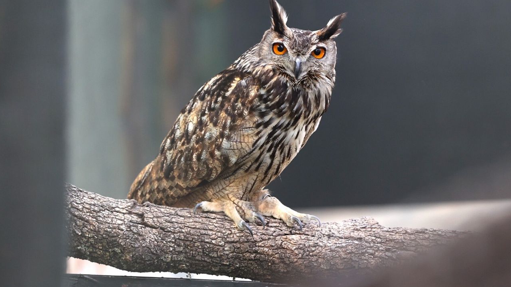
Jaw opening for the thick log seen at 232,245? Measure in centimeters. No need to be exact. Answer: The thick log seen at 232,245 is roughly 12 cm across.
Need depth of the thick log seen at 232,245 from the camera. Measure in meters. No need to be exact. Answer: In camera coordinates, the thick log seen at 232,245 has a depth of 1.98 m.
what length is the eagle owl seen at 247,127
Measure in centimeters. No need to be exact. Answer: The actual length of the eagle owl seen at 247,127 is close to 64 cm.
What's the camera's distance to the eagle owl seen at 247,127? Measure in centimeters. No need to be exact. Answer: From the viewpoint of this photo, the eagle owl seen at 247,127 is 205 cm away.
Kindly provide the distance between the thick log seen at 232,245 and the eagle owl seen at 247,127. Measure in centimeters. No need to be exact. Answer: The thick log seen at 232,245 and the eagle owl seen at 247,127 sit about 30 cm from each other.
